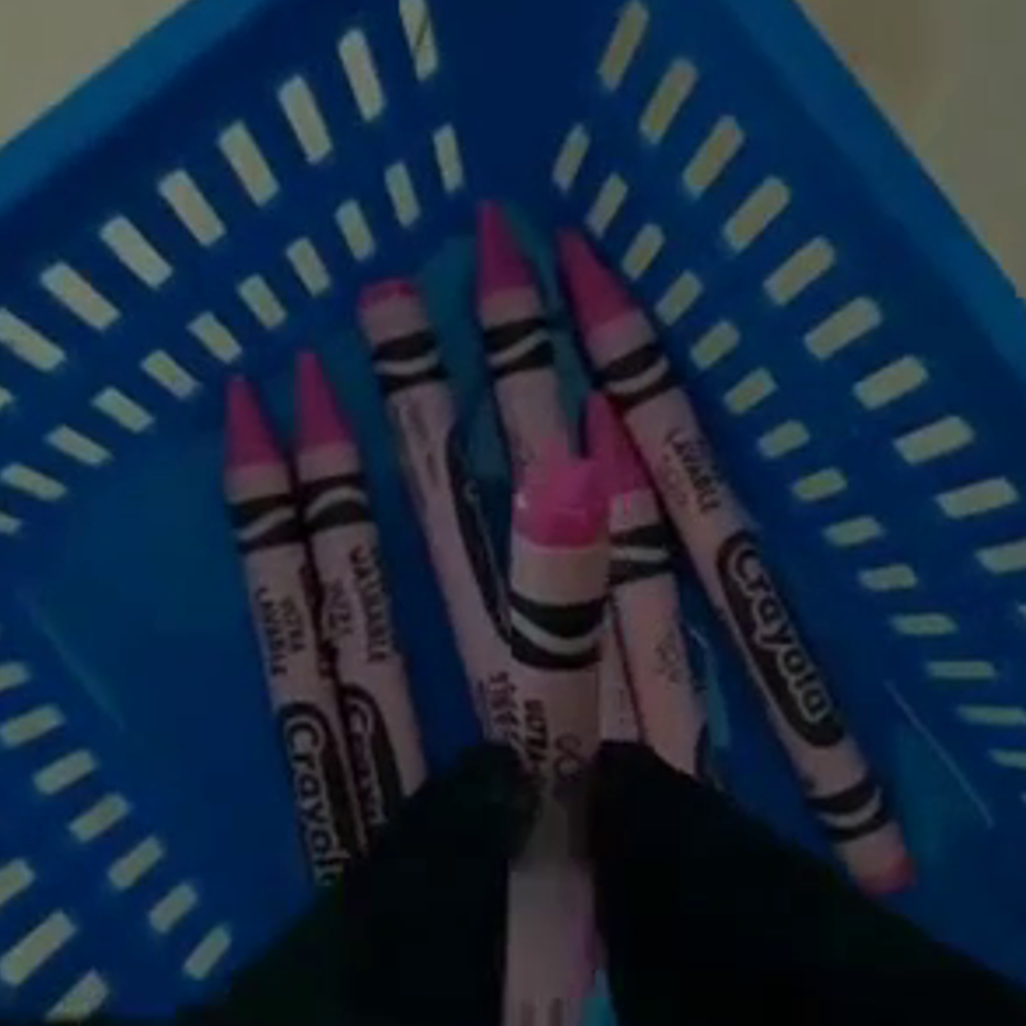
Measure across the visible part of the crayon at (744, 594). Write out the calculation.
Actual size ≈ 9.2 cm
Edges: (564, 233), (893, 890)
Apparent size = √((893 − 564)² + (890 − 233)²) = 735 px
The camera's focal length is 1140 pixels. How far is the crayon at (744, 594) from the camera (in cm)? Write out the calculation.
Depth = focal length × actual size / apparent size = 1140 × 9.2 / 735 = 14.3 cm
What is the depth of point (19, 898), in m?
0.12
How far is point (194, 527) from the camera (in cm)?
14.7
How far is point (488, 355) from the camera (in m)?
0.14
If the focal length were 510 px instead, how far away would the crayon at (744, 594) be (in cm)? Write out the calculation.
Depth = focal length × actual size / apparent size = 510 × 9.2 / 735 = 6.4 cm
